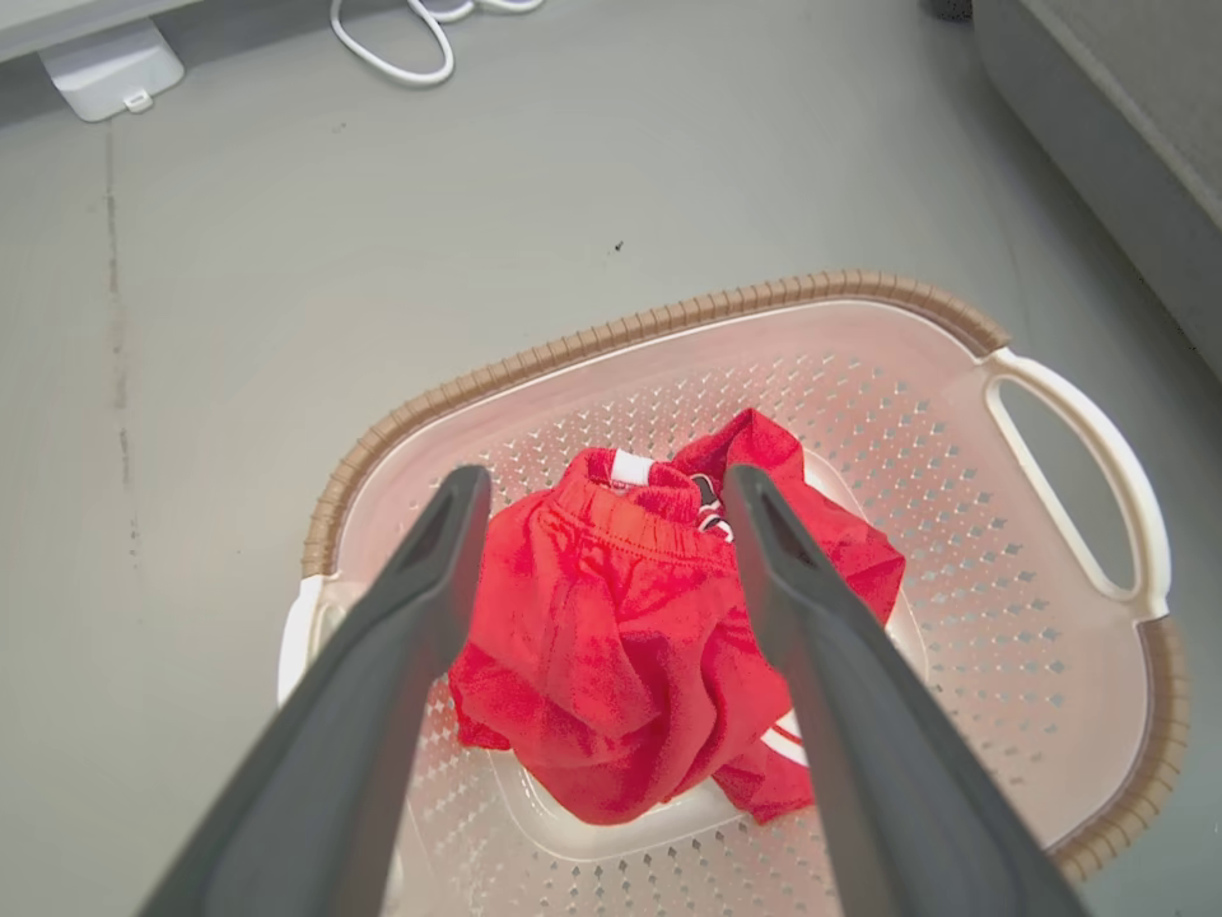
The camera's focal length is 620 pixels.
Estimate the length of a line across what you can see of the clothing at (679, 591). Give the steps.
Actual size ~ 20.0 cm
Edges: (584, 820), (755, 411)
Apparent size = sqrt((755 - 584)**2 + (820 - 411)**2) = 443 px
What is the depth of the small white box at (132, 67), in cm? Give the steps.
Actual size ~ 9.0 cm
Edges: (60, 90), (174, 55)
Apparent size = sqrt((174 - 60)**2 + (90 - 55)**2) = 119 px
Depth = focal length * actual size / apparent size = 620 * 9.0 / 119 = 46.9 cm
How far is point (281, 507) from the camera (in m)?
0.381
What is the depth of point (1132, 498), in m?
0.215
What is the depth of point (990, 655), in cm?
28.8
